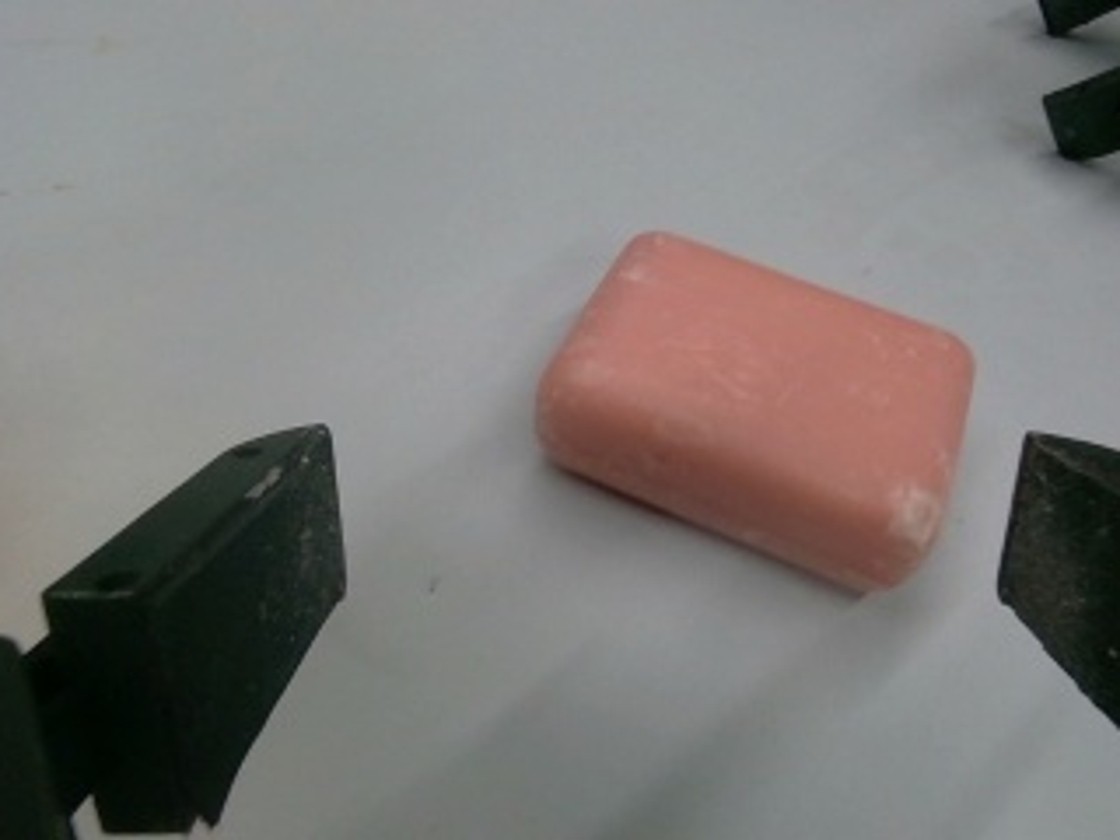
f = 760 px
1. 0.06 m of clearance, enough for the soap? True or false?
False.
